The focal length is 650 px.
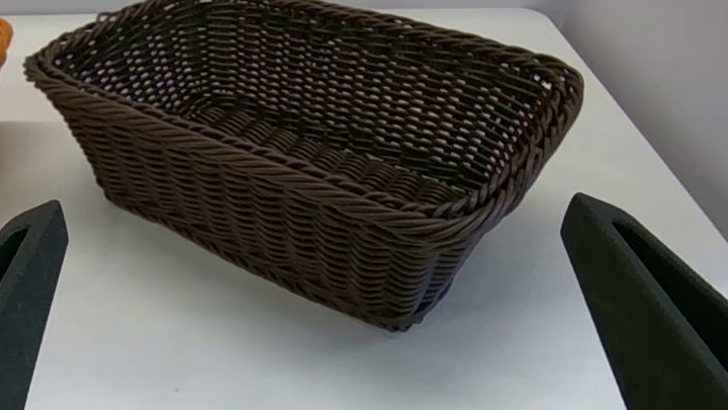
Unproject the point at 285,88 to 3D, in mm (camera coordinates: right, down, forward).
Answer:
(-60, -86, 490)

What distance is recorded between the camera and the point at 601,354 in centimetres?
35.5

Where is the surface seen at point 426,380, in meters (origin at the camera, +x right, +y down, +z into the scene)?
(0.030, 0.088, 0.330)

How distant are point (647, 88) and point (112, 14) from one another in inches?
17.36

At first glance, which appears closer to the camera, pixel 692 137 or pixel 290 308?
pixel 290 308

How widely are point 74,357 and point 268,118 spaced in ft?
0.82

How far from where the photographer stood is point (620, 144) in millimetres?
532

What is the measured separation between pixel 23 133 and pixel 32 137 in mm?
12

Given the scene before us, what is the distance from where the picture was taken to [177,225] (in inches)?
15.40

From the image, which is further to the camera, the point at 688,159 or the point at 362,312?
the point at 688,159

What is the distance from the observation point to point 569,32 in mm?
752

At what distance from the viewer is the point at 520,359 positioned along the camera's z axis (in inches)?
13.64

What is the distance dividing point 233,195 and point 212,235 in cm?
4.9

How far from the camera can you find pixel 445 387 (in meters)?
0.33

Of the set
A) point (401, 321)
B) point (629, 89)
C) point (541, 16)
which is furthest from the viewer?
point (541, 16)

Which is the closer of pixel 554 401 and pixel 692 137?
pixel 554 401

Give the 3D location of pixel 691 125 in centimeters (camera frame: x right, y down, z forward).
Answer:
(24.1, -5.8, 54.2)

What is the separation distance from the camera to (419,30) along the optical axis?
0.43 metres

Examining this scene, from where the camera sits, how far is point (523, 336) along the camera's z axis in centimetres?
36.0

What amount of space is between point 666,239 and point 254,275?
10.09 inches

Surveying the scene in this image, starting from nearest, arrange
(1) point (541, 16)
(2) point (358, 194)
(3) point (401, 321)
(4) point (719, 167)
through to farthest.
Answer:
(2) point (358, 194) → (3) point (401, 321) → (4) point (719, 167) → (1) point (541, 16)

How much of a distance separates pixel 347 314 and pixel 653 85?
1.218 ft

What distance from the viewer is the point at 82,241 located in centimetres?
39.1
